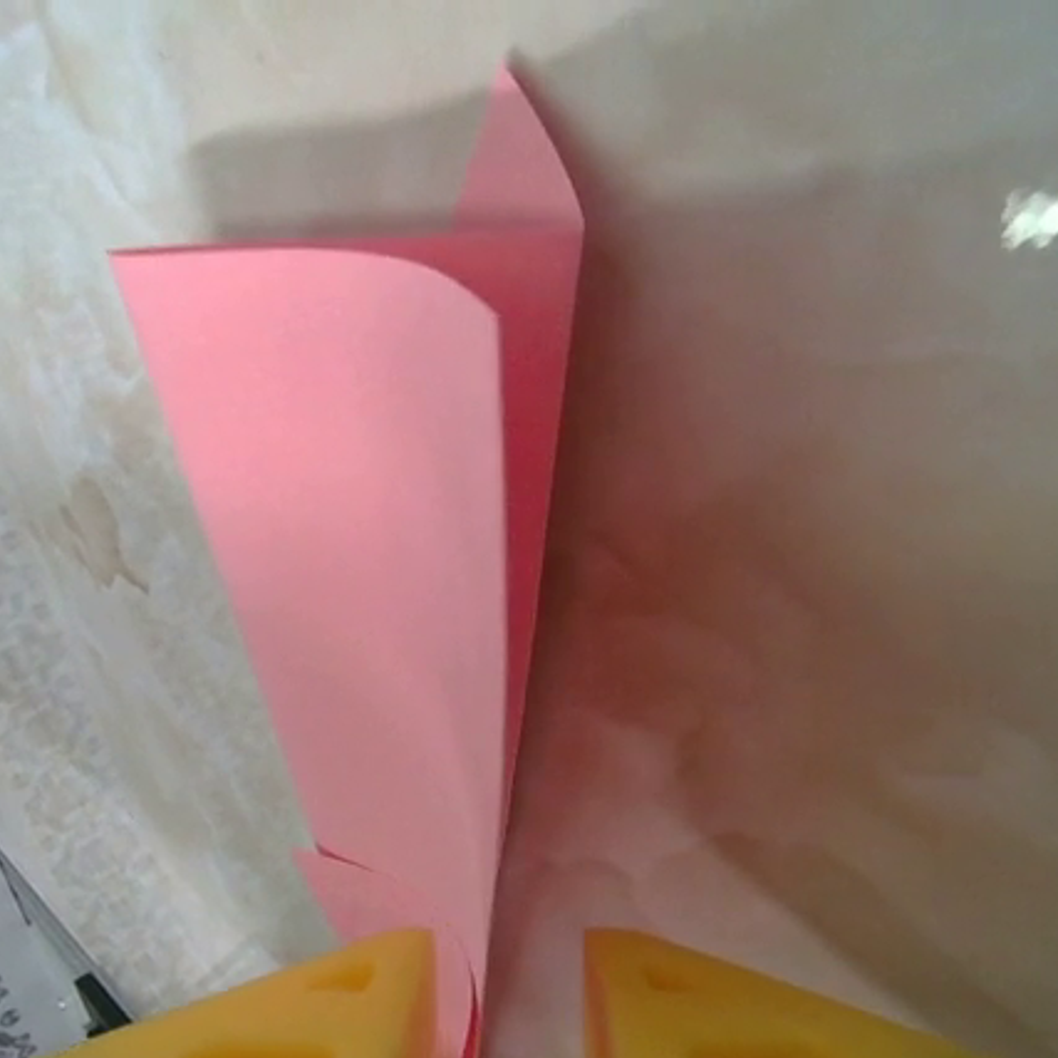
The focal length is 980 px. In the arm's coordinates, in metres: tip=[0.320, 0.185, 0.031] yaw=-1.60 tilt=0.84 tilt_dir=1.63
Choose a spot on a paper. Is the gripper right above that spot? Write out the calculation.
Paper: at (360, 390)
Where the gripper would land: (668, 858)
Gap right in the image ~ -0.037 m
Gap up in the image ~ 0.046 m
Image right, in the arm's axes = (cos(yaw), sin(yaw)) = (cos(-1.60), sin(-1.60)) = (-0.029, -1.000)
Image up, in the arm's axes = (-sin(yaw), cos(yaw)) = (1.000, -0.029)
Move = gap right * image right + gap up * image up = -0.037 * (-0.029, -1.000) + 0.046 * (1.000, -0.029) = (0.047, 0.036) m
Goal = tip + move = (0.320, 0.185) + (0.047, 0.036) = (0.367, 0.221) m
Length of the move = sqrt(0.047**2 + 0.036**2) = 0.059 m
Lined up (within 0.02 m)? 0.059 >= 0.02, so no
